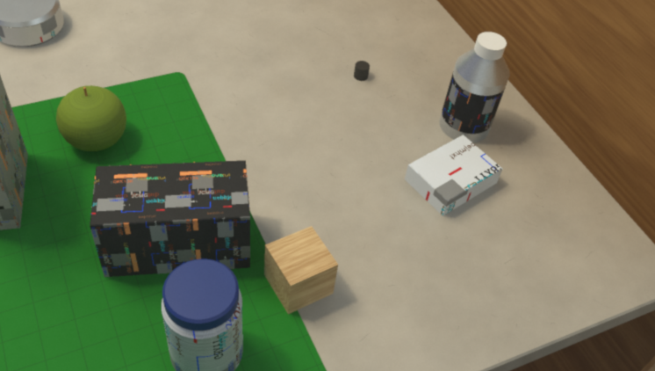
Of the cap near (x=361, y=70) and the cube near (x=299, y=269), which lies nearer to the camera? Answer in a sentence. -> The cube is closer to the camera.
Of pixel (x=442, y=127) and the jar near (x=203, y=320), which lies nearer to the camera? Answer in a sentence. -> The jar near (x=203, y=320) is closer to the camera.
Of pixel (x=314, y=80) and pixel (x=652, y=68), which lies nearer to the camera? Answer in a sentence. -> Pixel (x=652, y=68) is closer to the camera.
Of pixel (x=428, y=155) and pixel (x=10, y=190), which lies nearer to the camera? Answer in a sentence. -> Pixel (x=10, y=190) is closer to the camera.
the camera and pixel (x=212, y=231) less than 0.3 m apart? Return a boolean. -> false
